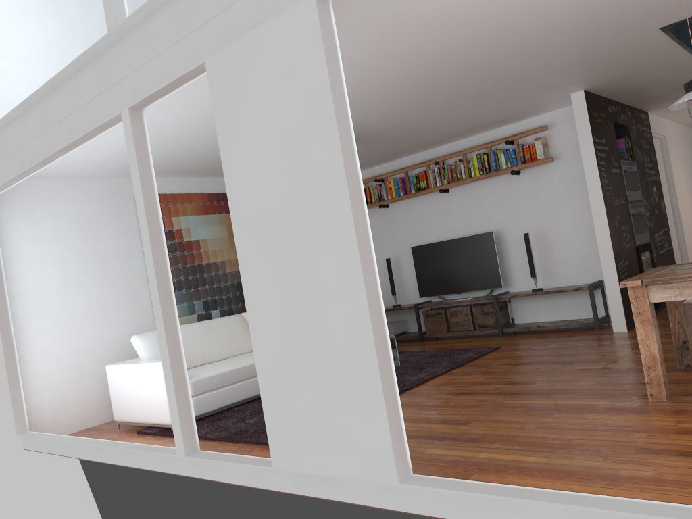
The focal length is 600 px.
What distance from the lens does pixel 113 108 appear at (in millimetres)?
3860

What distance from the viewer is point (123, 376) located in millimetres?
5386

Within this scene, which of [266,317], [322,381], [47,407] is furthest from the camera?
[47,407]

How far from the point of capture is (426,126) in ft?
21.6

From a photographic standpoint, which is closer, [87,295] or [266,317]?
[266,317]

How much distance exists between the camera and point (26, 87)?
19.3 ft

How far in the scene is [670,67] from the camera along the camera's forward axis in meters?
5.81

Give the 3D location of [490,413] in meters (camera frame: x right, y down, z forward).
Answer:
(0.95, 1.01, 3.93)

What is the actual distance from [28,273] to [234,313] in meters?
2.42

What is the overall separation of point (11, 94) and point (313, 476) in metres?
4.93

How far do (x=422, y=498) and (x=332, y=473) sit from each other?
1.44ft

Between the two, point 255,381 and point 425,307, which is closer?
point 255,381

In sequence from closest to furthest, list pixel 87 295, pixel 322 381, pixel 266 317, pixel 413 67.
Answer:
pixel 322 381, pixel 266 317, pixel 413 67, pixel 87 295

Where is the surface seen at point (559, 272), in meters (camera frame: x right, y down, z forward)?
(2.50, 0.15, 7.03)

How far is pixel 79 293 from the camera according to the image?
5987 mm

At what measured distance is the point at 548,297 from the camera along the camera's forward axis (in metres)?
7.14

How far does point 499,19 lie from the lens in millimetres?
3851

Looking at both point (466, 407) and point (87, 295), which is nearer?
point (466, 407)

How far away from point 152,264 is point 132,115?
2.94 ft

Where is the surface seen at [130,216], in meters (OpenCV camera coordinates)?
(-2.34, -0.47, 6.53)

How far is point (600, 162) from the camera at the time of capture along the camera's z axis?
6.18 metres

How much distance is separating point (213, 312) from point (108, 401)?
5.21 ft

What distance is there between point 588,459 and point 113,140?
4.29 metres
